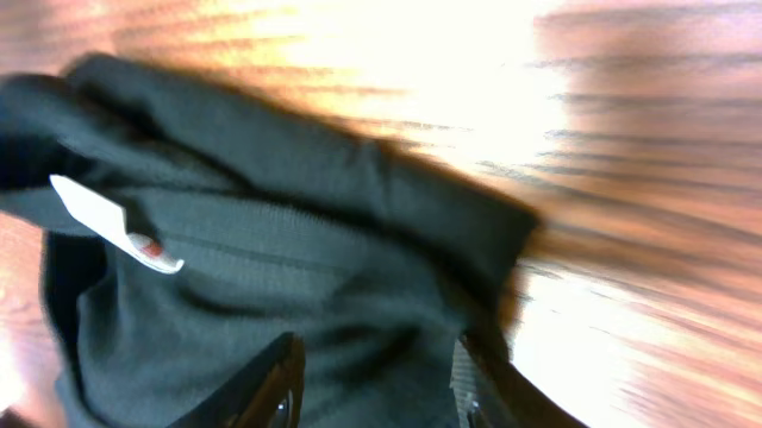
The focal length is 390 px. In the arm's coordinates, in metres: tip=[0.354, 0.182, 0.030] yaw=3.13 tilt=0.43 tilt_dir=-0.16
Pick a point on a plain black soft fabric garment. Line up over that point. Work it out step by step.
Plain black soft fabric garment: pixel (348, 250)
Going straight down, the gripper lands at: (413, 300)
Offset right in the image ≈ -0.021 m
Offset up in the image ≈ 0.013 m
Image right, in the arm's axes = (cos(yaw), sin(yaw)) = (cos(3.13), sin(3.13)) = (-1.000, 0.012)
Image up, in the arm's axes = (-sin(yaw), cos(yaw)) = (-0.012, -1.000)
Move = offset right × image right + offset up × image up = -0.021 × (-1.000, 0.012) + 0.013 × (-0.012, -1.000) = (0.021, -0.013) m
Goal = tip + move = (0.354, 0.182) + (0.021, -0.013) = (0.375, 0.169) m
Distance to move = √(0.021² + (-0.013)²) = 0.025 m
Lined up to begin with (within 0.02 m)? 0.025 ≥ 0.02, so no
